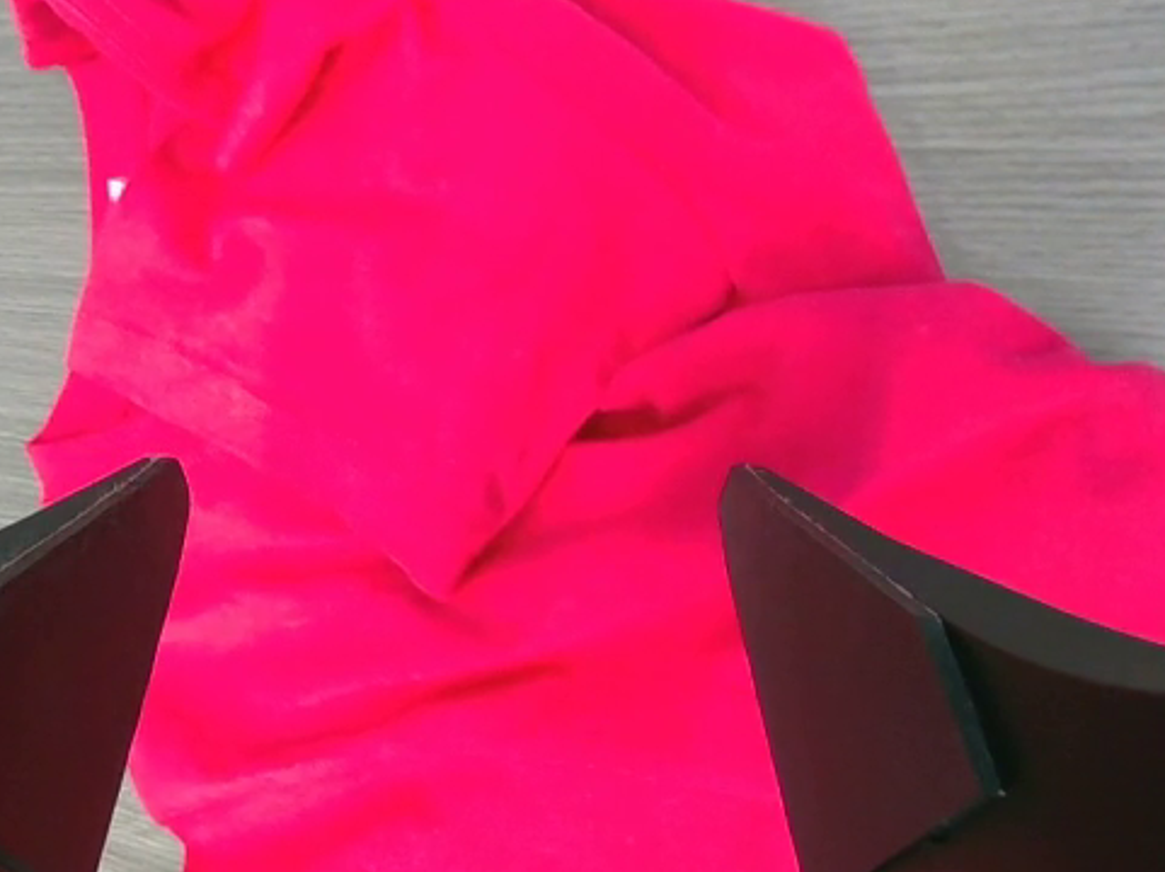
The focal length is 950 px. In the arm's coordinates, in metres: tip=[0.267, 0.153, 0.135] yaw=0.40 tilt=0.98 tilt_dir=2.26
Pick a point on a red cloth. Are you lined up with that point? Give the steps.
Red cloth: pixel (504, 231)
Spot straight below the gripper: (600, 459)
Error right in the image ~ -0.028 m
Error up in the image ~ 0.061 m
Image right, in the arm's axes = (cos(yaw), sin(yaw)) = (cos(0.40), sin(0.40)) = (0.921, 0.389)
Image up, in the arm's axes = (-sin(yaw), cos(yaw)) = (-0.389, 0.921)
Move = error right * image right + error up * image up = -0.028 * (0.921, 0.389) + 0.061 * (-0.389, 0.921) = (-0.050, 0.045) m
Target = tip + move = (0.267, 0.153) + (-0.050, 0.045) = (0.217, 0.198) m
Distance to move = sqrt((-0.050)**2 + 0.045**2) = 0.067 m
Lined up (within 0.02 m)? 0.067 >= 0.02, so no
